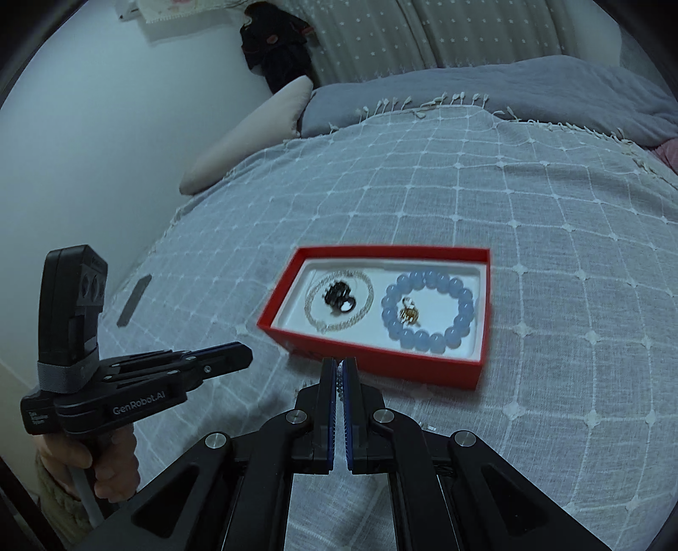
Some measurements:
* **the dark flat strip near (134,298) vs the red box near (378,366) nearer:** red box
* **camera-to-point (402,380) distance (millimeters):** 199
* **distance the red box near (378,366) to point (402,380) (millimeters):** 28
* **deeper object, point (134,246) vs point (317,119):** point (134,246)
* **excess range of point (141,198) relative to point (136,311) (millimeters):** 629
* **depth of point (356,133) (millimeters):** 602
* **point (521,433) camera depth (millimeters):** 133
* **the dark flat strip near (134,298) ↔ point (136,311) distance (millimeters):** 86
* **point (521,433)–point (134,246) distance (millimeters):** 1712
